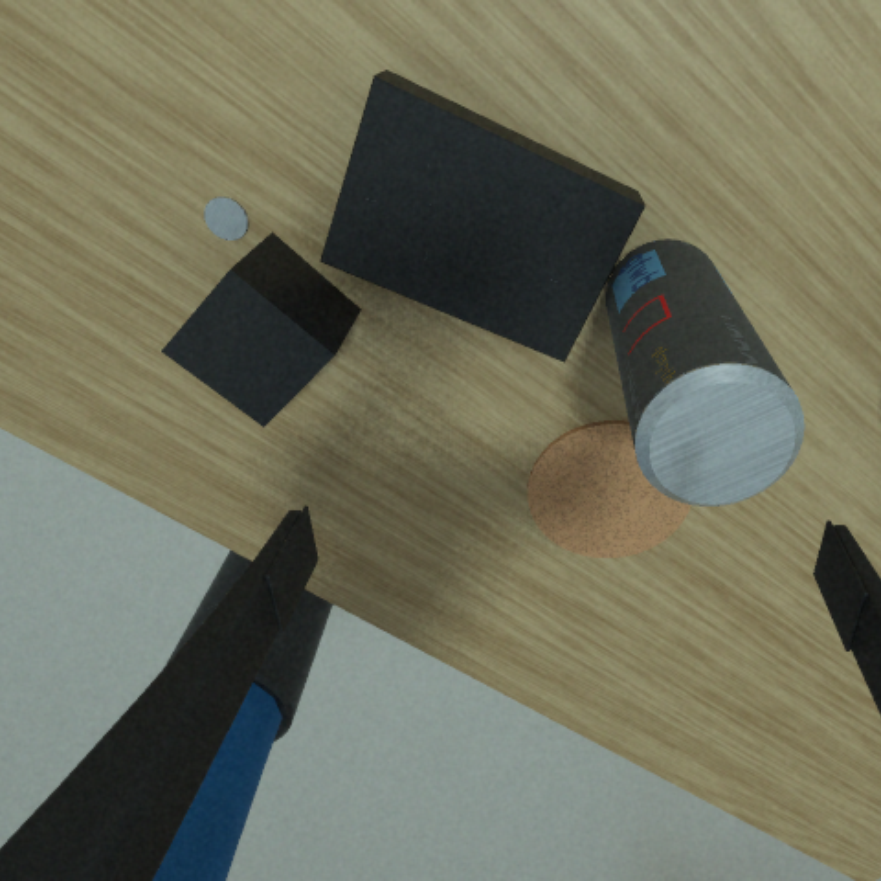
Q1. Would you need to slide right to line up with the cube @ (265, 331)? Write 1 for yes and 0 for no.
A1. 0

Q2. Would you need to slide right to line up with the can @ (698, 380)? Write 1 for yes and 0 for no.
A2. 1

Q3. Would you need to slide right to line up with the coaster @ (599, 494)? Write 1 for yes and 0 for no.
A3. 1

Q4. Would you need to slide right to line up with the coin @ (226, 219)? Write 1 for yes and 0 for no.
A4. 0

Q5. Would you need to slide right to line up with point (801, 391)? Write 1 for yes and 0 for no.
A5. 1

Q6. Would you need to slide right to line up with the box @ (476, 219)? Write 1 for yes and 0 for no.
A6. 0

